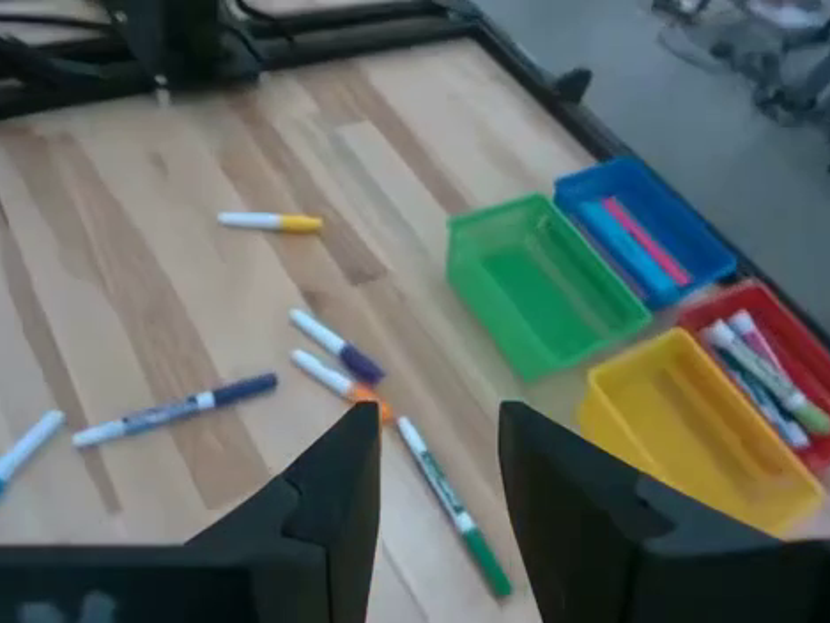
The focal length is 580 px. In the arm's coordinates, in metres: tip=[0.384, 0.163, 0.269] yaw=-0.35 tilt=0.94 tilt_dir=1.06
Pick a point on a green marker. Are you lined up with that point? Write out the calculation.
Green marker: at (448, 505)
Going straight down, the gripper lands at: (295, 598)
Gap right in the image ~ 0.098 m
Gap up in the image ~ 0.060 m
Image right, in the arm's axes = (cos(yaw), sin(yaw)) = (cos(-0.35), sin(-0.35)) = (0.939, -0.343)
Image up, in the arm's axes = (-sin(yaw), cos(yaw)) = (0.343, 0.939)
Move = gap right * image right + gap up * image up = 0.098 * (0.939, -0.343) + 0.060 * (0.343, 0.939) = (0.113, 0.023) m
Goal = tip + move = (0.384, 0.163) + (0.113, 0.023) = (0.497, 0.186) m
Distance to move = sqrt(0.113**2 + 0.023**2) = 0.115 m
Lined up (within 0.02 m)? 0.115 >= 0.02, so no
